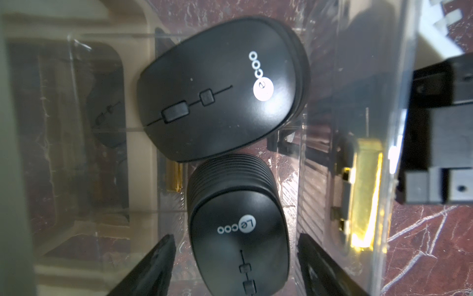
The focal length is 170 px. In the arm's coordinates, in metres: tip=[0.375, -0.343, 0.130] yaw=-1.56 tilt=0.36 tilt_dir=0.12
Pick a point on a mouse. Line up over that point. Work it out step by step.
Mouse: at (237, 225)
Spot straight below the gripper: (236, 240)
Offset right in the picture: about 0.001 m
Offset up in the picture: about 0.009 m
Picture right, in the arm's axes = (cos(yaw), sin(yaw)) = (cos(-1.56), sin(-1.56)) = (0.011, -1.000)
Picture up, in the arm's axes = (-sin(yaw), cos(yaw)) = (1.000, 0.011)
Move = offset right * picture right + offset up * picture up = 0.001 * (0.011, -1.000) + 0.009 * (1.000, 0.011) = (0.009, -0.001) m
New position = tip + move = (0.375, -0.343) + (0.009, -0.001) = (0.384, -0.344) m
Distance to move = sqrt(0.009^2 + (-0.001)^2) = 0.009 m
Lined up already (within 0.02 m)? 0.009 < 0.02, so yes
